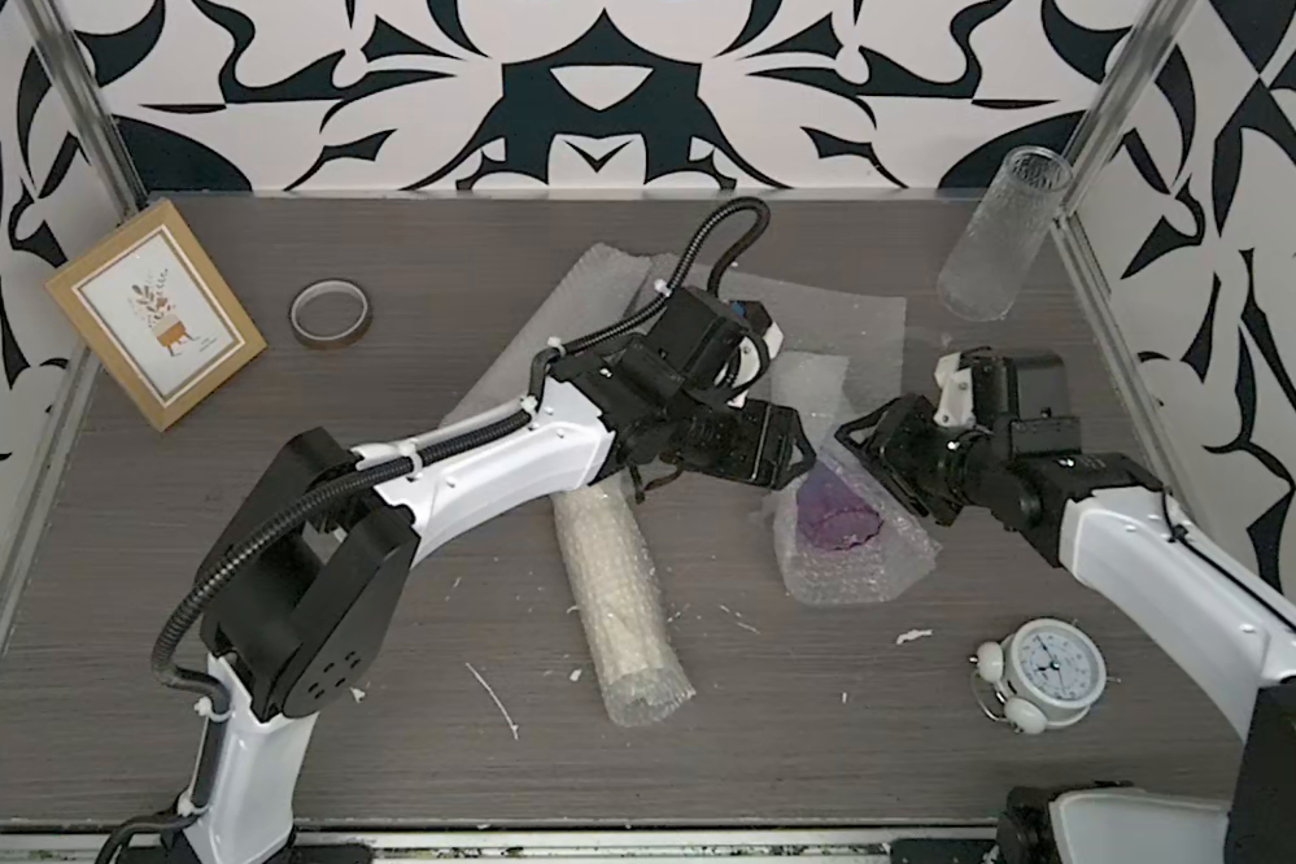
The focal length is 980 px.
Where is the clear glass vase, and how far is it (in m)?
(986, 265), 1.090 m
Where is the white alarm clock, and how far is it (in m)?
(1047, 673), 0.826 m
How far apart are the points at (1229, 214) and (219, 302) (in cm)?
102.4
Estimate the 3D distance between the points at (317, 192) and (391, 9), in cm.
29.0
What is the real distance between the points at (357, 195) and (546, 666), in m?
0.648
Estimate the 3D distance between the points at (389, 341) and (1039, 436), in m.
0.663
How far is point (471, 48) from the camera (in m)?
1.107
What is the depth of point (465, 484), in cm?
54.6
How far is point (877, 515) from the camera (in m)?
0.846
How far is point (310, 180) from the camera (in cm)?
125.1
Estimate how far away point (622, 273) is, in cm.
106.9
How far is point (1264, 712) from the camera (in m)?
0.442
